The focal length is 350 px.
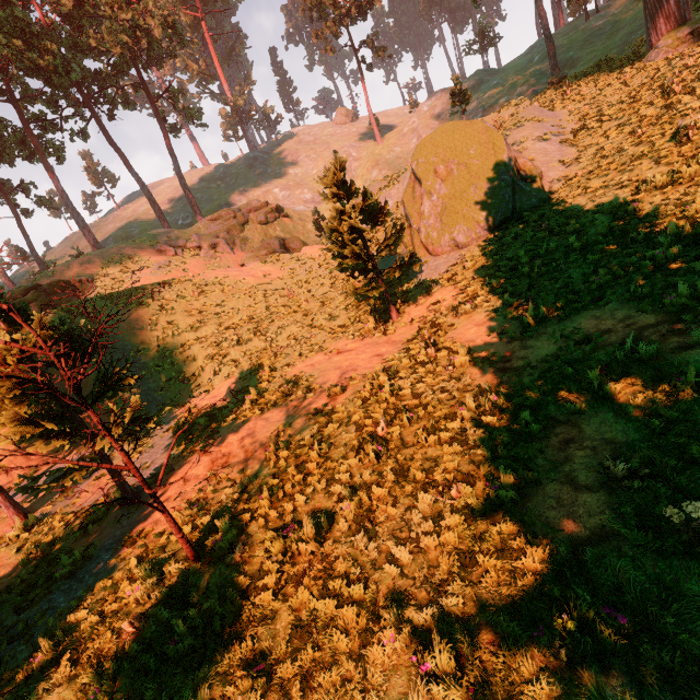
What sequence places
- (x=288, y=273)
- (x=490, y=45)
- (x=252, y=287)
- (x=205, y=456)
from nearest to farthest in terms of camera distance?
1. (x=205, y=456)
2. (x=252, y=287)
3. (x=288, y=273)
4. (x=490, y=45)

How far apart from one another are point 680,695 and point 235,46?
95.5 m

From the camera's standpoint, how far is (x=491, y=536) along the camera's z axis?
4.74m

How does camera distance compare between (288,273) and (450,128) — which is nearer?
(450,128)

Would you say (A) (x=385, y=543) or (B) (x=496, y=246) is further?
(B) (x=496, y=246)

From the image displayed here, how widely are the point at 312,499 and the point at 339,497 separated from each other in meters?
0.53

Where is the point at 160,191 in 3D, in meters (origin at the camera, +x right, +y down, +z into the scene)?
(-35.31, -29.41, 65.12)

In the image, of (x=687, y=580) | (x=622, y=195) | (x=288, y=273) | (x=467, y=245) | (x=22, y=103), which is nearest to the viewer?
(x=687, y=580)

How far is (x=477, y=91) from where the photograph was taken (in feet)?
134

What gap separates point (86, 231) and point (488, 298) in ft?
124

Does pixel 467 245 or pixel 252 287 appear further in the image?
pixel 252 287

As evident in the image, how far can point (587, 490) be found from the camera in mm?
4762

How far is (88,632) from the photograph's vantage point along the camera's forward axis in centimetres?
540

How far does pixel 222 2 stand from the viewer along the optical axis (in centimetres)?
6425

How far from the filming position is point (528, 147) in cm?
1606

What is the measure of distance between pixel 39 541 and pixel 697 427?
13.8m

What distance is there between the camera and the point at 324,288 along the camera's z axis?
19.4m

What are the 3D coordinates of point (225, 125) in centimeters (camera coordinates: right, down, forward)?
(-2463, -4459, 6944)

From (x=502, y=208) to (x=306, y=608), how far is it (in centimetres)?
1448

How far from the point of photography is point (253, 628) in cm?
475

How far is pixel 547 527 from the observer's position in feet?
14.7

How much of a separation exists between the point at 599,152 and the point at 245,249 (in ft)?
99.2

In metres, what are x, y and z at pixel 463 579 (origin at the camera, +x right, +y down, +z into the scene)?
(1.42, 2.88, 4.40)
